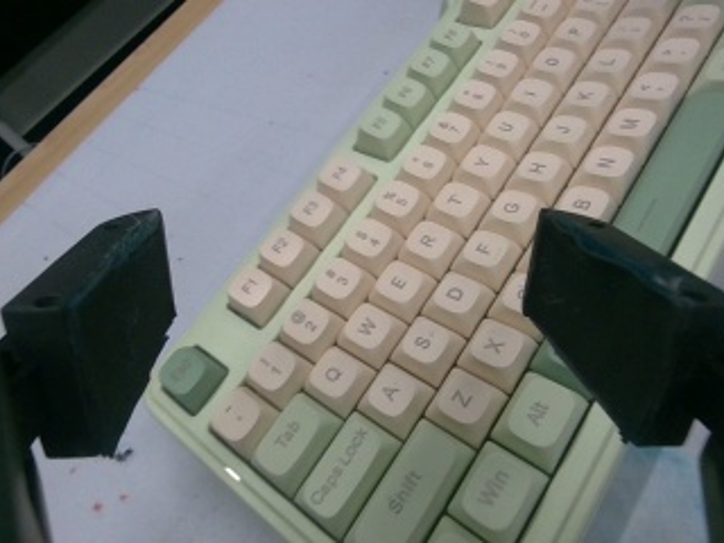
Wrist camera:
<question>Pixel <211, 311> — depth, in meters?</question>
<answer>The depth is 0.187 m.</answer>
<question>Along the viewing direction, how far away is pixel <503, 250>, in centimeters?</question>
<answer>16.4 cm.</answer>
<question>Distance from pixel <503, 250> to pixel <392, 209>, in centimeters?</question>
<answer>Best guess: 4.2 cm.</answer>
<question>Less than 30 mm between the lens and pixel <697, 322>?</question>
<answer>no</answer>
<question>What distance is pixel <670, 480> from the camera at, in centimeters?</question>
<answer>The camera is 14.4 cm from pixel <670, 480>.</answer>
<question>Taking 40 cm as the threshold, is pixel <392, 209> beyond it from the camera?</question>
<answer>no</answer>
